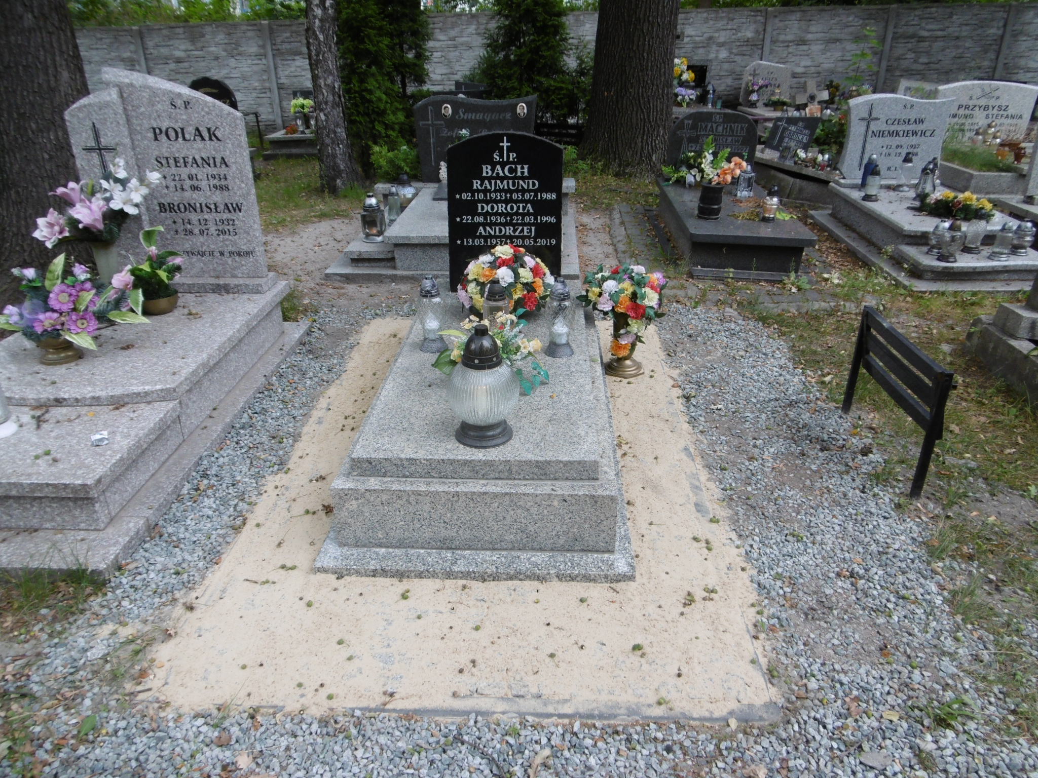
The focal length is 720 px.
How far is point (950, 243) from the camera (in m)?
4.564
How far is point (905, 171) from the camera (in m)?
5.957
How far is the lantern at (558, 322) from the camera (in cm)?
293.8
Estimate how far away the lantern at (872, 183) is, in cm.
568.2
